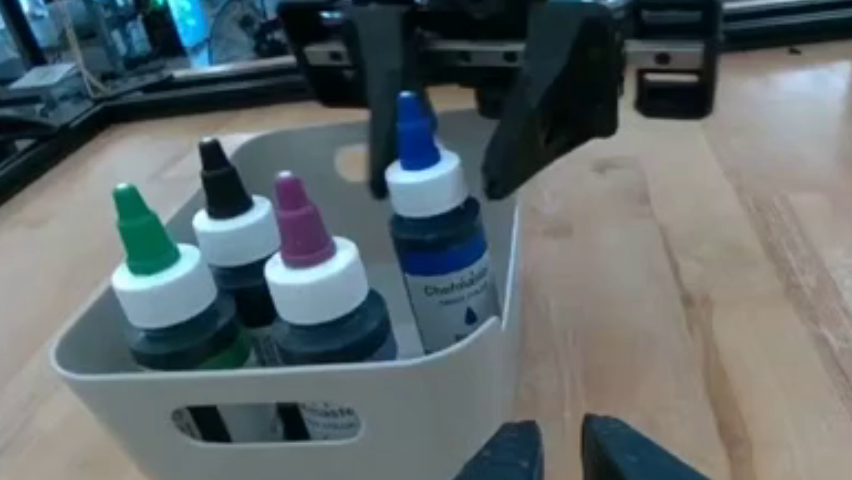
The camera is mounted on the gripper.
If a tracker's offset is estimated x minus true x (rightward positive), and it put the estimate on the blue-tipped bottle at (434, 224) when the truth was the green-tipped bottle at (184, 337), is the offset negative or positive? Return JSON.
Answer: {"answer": "positive"}
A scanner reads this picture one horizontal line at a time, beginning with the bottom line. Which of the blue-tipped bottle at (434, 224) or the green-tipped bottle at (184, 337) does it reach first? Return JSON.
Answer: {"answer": "the green-tipped bottle"}
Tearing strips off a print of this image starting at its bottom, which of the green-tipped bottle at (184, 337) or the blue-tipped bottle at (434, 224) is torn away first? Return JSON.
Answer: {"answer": "the green-tipped bottle"}
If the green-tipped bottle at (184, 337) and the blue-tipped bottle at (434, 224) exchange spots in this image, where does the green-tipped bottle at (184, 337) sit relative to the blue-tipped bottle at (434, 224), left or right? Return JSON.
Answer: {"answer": "right"}
